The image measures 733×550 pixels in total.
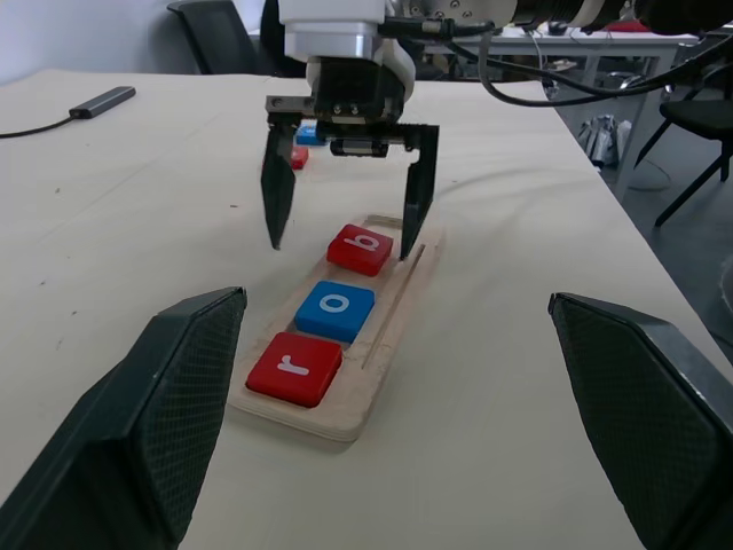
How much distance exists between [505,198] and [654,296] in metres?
0.136

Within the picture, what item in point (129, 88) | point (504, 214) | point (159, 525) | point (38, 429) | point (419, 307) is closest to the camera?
point (159, 525)

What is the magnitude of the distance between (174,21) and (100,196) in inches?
30.44

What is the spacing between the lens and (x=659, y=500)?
66 mm

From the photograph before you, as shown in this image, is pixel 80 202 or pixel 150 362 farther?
pixel 80 202

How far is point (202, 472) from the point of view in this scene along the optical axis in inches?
2.97

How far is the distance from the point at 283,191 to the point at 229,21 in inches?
36.43

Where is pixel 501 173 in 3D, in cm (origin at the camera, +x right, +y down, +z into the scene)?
(11.9, -9.2, 39.9)

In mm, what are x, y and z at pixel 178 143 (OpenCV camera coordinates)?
(-197, -140, 471)

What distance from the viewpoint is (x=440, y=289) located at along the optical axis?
26.6cm

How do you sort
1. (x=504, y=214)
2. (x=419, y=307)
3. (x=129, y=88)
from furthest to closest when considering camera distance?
(x=129, y=88) > (x=504, y=214) > (x=419, y=307)

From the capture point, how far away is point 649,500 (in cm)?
6.8

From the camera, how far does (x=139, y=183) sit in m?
0.386

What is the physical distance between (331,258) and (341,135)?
0.070m

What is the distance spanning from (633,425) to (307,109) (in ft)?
0.688

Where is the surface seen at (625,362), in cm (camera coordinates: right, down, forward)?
(4.3, 1.4, 7.4)

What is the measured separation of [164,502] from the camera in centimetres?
6.4

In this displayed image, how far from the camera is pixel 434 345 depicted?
22.8cm

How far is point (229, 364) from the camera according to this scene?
93mm

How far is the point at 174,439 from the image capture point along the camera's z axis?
6.5 centimetres

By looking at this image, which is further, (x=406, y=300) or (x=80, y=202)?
(x=80, y=202)

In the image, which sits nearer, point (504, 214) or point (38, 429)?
point (38, 429)
